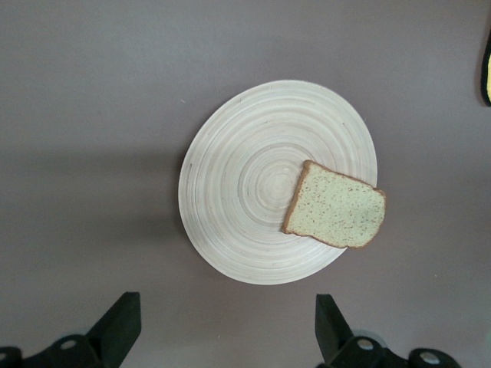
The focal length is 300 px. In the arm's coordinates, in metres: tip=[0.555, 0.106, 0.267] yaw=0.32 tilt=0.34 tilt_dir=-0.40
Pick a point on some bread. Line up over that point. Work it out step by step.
Bread: at (338, 210)
Where the gripper would land: (191, 181)
Offset right in the picture: about 0.214 m
Offset up in the picture: about -0.064 m
Picture right, in the arm's axes = (cos(yaw), sin(yaw)) = (cos(0.32), sin(0.32)) = (0.949, 0.315)
Picture up, in the arm's axes = (-sin(yaw), cos(yaw)) = (-0.315, 0.949)
Move = offset right * picture right + offset up * picture up = 0.214 * (0.949, 0.315) + (-0.064) * (-0.315, 0.949) = (0.223, 0.007) m
New position = tip + move = (0.555, 0.106) + (0.223, 0.007) = (0.778, 0.113) m
Distance to move = sqrt(0.223^2 + 0.007^2) = 0.223 m
Already lined up (within 0.02 m)? 0.223 >= 0.02, so no
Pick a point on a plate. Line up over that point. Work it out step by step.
Plate: at (244, 159)
Where the gripper would land: (191, 181)
Offset right in the picture: about 0.077 m
Offset up in the picture: about 0.018 m
Picture right, in the arm's axes = (cos(yaw), sin(yaw)) = (cos(0.32), sin(0.32)) = (0.949, 0.315)
Picture up, in the arm's axes = (-sin(yaw), cos(yaw)) = (-0.315, 0.949)
Move = offset right * picture right + offset up * picture up = 0.077 * (0.949, 0.315) + 0.018 * (-0.315, 0.949) = (0.067, 0.041) m
New position = tip + move = (0.555, 0.106) + (0.067, 0.041) = (0.622, 0.147) m
Distance to move = sqrt(0.067^2 + 0.041^2) = 0.079 m
Already lined up (within 0.02 m)? 0.079 >= 0.02, so no
